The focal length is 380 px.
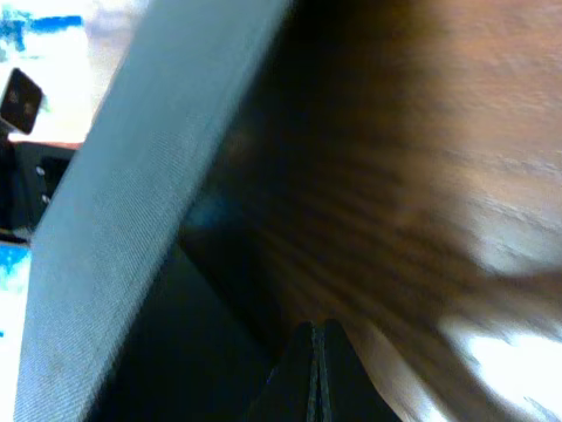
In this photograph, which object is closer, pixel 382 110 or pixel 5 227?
pixel 382 110

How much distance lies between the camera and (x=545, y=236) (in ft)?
0.194

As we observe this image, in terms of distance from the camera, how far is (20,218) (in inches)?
10.83

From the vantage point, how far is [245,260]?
171 millimetres

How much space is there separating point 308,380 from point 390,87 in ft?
0.216

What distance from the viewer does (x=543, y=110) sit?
58 millimetres

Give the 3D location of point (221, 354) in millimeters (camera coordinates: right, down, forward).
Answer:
(-26, 63, 171)

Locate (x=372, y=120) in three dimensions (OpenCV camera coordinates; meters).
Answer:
(0.023, -0.023, 0.093)

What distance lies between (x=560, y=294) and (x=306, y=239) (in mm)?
77

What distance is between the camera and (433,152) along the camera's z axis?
78mm

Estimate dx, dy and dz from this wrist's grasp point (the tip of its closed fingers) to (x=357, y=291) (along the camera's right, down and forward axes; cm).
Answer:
(1.3, -1.2, 0.9)

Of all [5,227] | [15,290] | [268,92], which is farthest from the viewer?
[15,290]

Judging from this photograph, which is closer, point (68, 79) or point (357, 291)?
point (357, 291)

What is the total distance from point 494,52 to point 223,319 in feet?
0.521

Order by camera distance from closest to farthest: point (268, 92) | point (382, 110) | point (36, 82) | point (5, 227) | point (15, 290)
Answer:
point (382, 110), point (268, 92), point (5, 227), point (36, 82), point (15, 290)

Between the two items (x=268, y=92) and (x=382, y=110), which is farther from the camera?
(x=268, y=92)

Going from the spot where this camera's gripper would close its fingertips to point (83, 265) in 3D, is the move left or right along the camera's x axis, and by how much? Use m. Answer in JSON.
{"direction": "left", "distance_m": 0.065}

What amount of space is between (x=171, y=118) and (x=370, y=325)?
76 millimetres

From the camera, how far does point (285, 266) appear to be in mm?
139

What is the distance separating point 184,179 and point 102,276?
37 mm

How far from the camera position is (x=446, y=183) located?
76 millimetres

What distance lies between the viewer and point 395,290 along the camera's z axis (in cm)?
9.1

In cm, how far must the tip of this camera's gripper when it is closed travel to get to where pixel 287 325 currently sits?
4.7

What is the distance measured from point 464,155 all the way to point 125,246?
7.7 centimetres

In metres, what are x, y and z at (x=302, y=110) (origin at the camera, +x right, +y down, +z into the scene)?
(0.007, -0.032, 0.121)

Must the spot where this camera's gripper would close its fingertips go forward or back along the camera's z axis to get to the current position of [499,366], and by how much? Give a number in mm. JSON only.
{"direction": "back", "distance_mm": 26}

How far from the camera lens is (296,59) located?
4.76 inches
